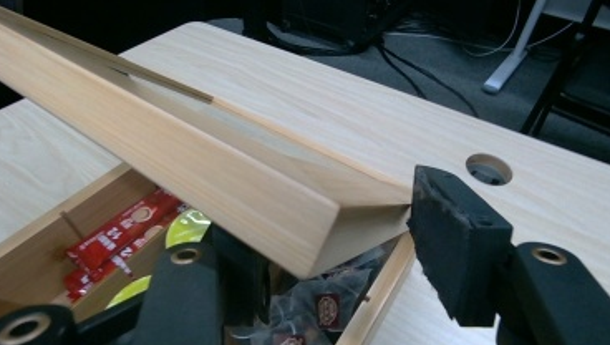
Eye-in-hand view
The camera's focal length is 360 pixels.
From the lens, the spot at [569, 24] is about 166.5cm away.
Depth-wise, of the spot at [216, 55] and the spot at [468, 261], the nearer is the spot at [468, 261].
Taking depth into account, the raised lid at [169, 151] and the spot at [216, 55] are 53.7cm apart.
